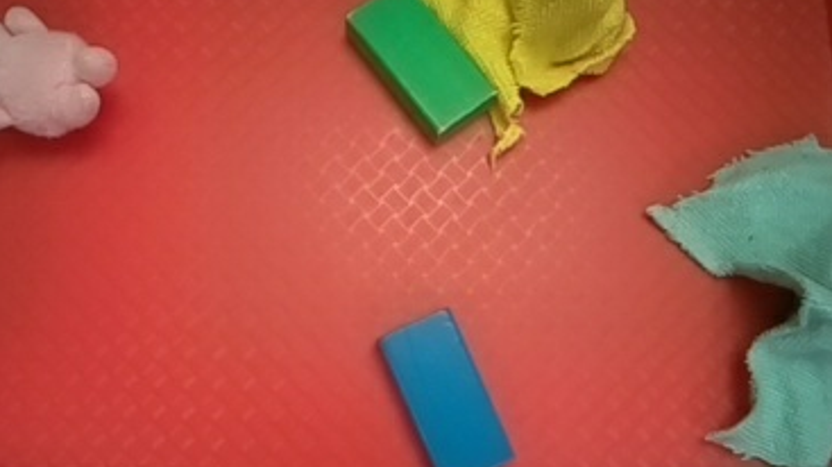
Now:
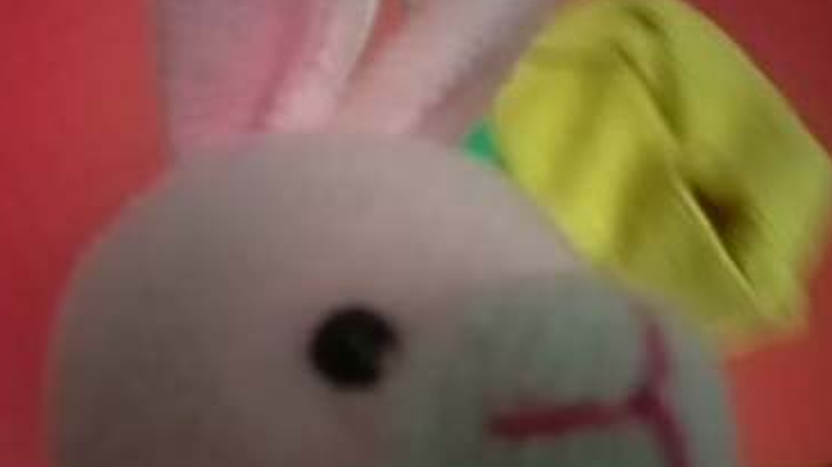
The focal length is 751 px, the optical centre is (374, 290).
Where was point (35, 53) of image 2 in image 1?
[149, 56]
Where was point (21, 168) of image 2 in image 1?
[160, 121]
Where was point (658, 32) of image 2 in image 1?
out of view
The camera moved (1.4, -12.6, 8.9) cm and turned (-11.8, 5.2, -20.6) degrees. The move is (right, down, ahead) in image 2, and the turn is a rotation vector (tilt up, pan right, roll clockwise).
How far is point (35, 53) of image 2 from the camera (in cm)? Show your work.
Same point in image 1: (149, 56)
Lens distortion: small
With the camera's turn undone = (149, 56) rotated by (11.8, -5.2, 20.6) degrees = (187, -224)
Disparity in y = -224 - 53 = -277 px
Pixels from centre = -224 - 290 = -514 px
Depth = (focal length * move down - pixels from centre * move ahead) / disparity = (751 * (-12.6) - (-514) * 8.9) / (-277) = (-9462.6 - (-4574.6)) / (-277) = -4888 / (-277) = 17.6 cm
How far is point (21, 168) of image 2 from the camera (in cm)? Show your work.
Same point in image 1: (160, 121)
Lens distortion: small
With the camera's turn undone = (160, 121) rotated by (11.8, -5.2, 20.6) degrees = (176, -144)
Disparity in y = -144 - 168 = -312 px
Pixels from centre = -144 - 290 = -434 px
Depth = (focal length * move down - pixels from centre * move ahead) / disparity = (751 * (-12.6) - (-434) * 8.9) / (-312) = (-9462.6 - (-3862.6)) / (-312) = -5600 / (-312) = 17.9 cm
